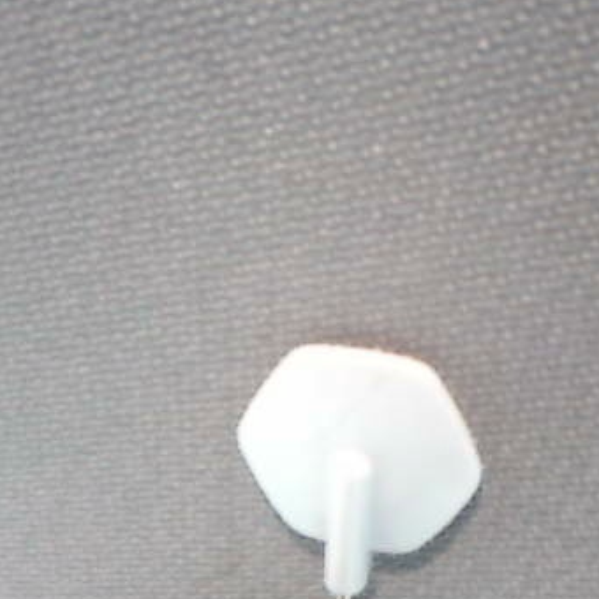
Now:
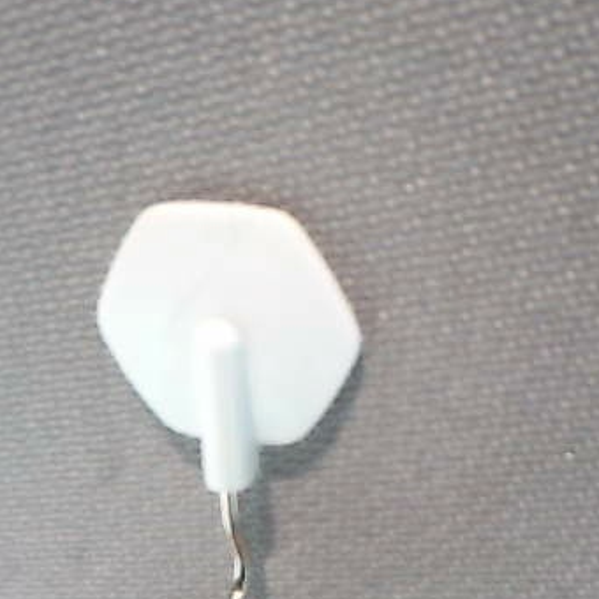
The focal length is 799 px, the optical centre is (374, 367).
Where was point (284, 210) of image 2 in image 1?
[421, 358]
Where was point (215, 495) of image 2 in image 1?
[331, 595]
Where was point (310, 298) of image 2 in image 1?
[442, 434]
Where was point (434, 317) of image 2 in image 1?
[553, 452]
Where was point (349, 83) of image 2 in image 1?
[493, 257]
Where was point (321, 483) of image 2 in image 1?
[431, 587]
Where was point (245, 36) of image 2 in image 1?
[400, 213]
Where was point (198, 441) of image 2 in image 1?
[318, 544]
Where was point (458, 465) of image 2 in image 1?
[564, 578]
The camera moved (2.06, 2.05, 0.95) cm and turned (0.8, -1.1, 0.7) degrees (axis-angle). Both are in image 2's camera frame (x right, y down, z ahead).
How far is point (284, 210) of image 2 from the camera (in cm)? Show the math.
In image 1: (421, 358)
Lens distortion: small
Corrected for the turn = (421, 358) rotated by (-0.8, 1.1, -0.7) degrees = (436, 368)
Parallax in y = 368 − 210 = 158 px
Pixels from centre = 368 − 367 = 1 px
Depth = (focal length × move down − pixels from centre × move ahead) / parallax = (799 × 2.05 − 1 × 0.95) / 158 = (1637.95 − 0.95) / 158 = 1637 / 158 = 10.4 cm
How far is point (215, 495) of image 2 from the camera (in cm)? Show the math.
In image 1: (331, 595)
Lens distortion: small
Corrected for the turn = (331, 595) rotated by (-0.8, 1.1, -0.7) degrees = (349, 607)
Parallax in x = 349 − 215 = 134 px
Pixels from centre = 349 − 374 = -25 px
Depth = (focal length × move right − pixels from centre × move ahead) / parallax = (799 × 2.06 − (-25) × 0.95) / 134 = (1645.94 − (-23.75)) / 134 = 1669.69 / 134 = 12.5 cm
